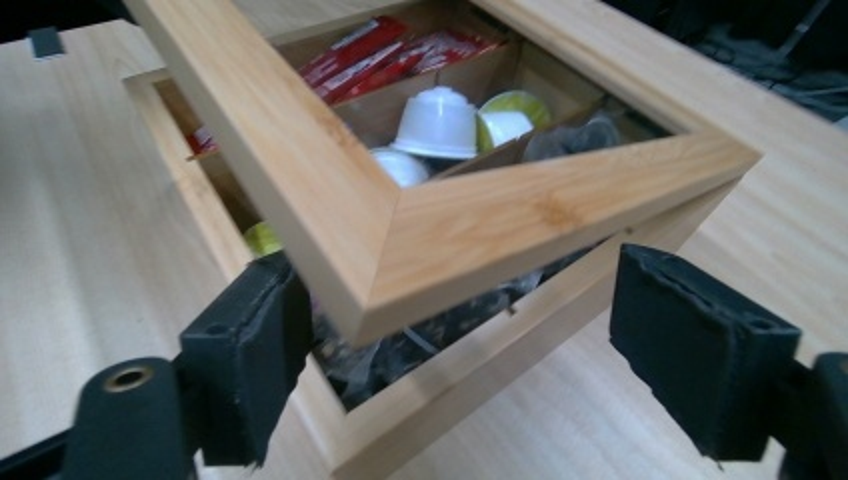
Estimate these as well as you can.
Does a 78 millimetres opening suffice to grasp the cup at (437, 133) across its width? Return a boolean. true
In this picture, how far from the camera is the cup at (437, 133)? about 229 millimetres
